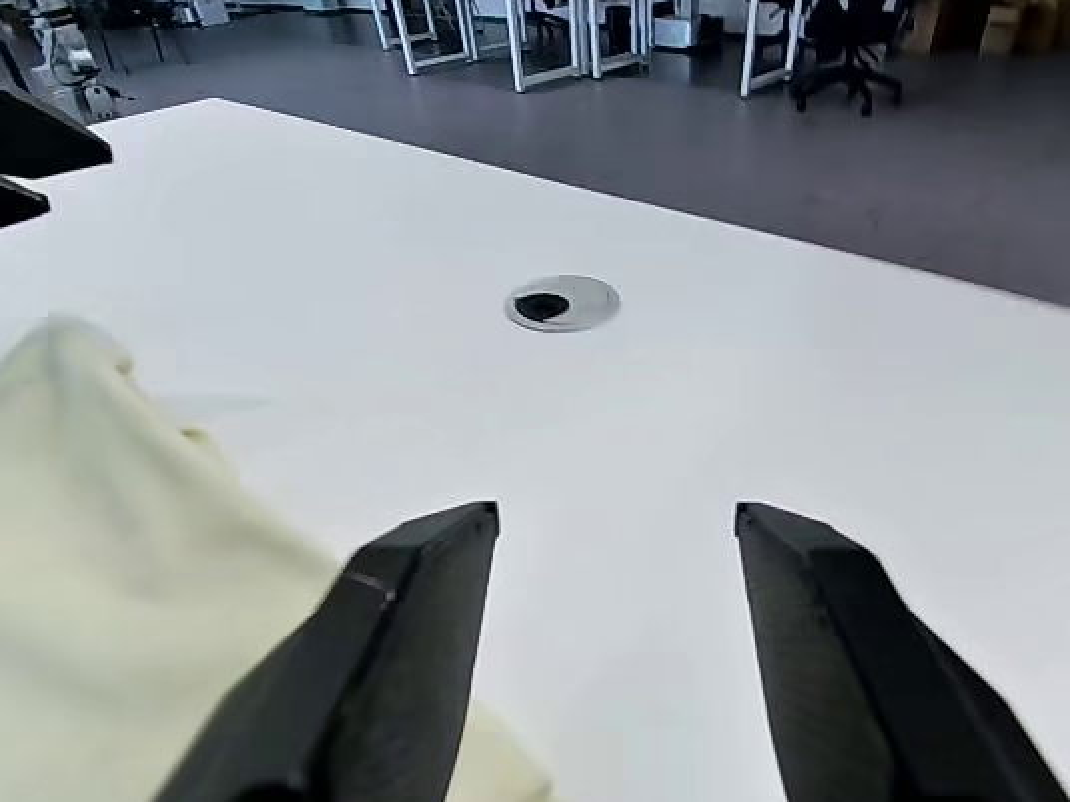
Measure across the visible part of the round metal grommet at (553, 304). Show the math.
Physical size ≈ 6.2 cm
Edges: (506, 304), (619, 304)
Apparent size = 619 - 506 = 113 px
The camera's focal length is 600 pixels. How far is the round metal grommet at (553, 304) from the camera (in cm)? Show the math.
Depth = focal length · physical size / apparent size = 600 · 6.2 / 113 = 32.9 cm
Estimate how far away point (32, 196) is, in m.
0.222
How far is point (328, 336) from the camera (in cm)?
31.2
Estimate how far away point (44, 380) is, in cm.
27.4
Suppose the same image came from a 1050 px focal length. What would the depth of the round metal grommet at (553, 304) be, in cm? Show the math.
Depth = focal length · physical size / apparent size = 1050 · 6.2 / 113 = 57.6 cm
